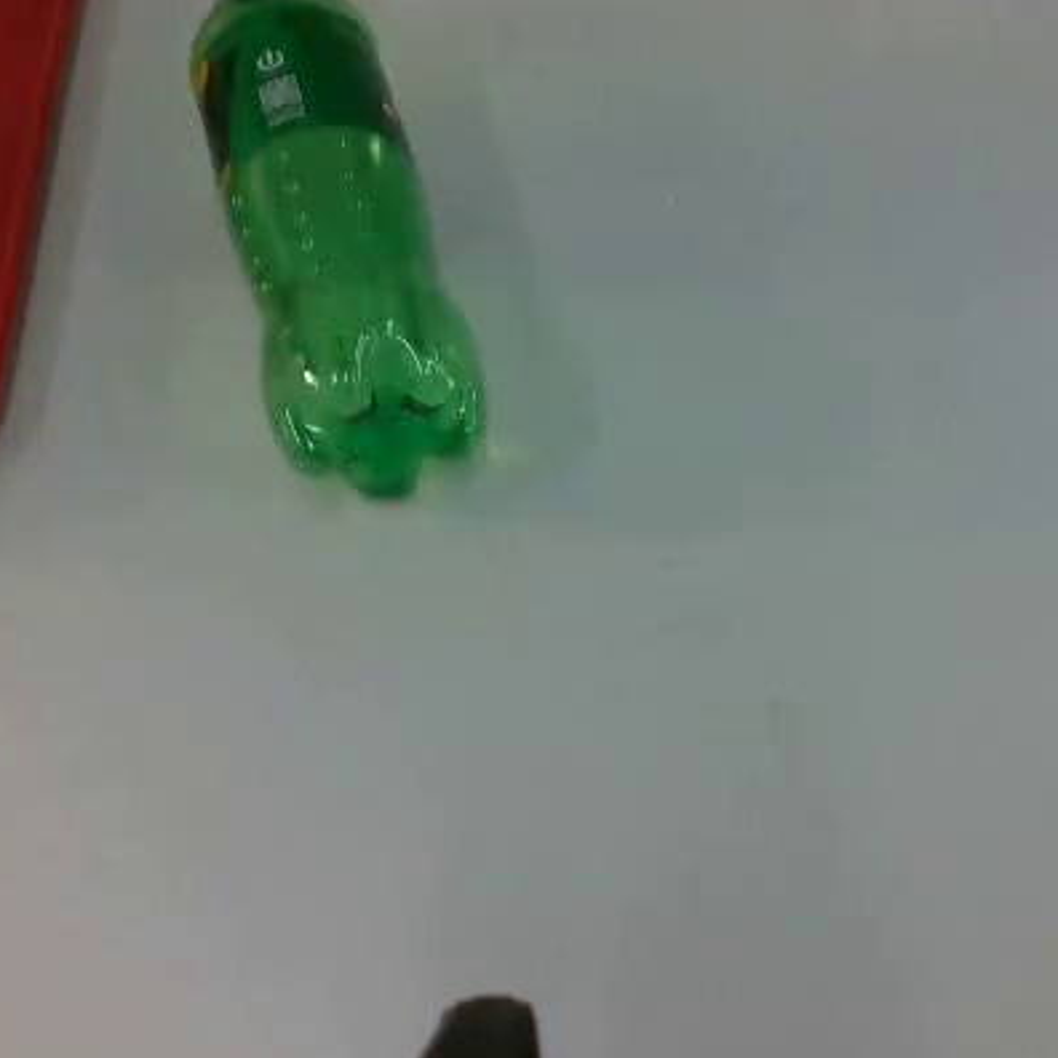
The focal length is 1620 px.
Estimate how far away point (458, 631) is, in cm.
45.2
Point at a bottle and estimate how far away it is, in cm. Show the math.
Location: (375, 378)
Edge pixels: (242, 251), (425, 210)
Apparent size = √((425 - 242)² + (251 - 210)²) = 188 px
True size ≈ 5.5 cm
Distance from the camera = focal length × true size / apparent size = 1620 × 5.5 / 188 = 47.4 cm
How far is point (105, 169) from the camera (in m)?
0.550
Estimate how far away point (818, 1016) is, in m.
0.394
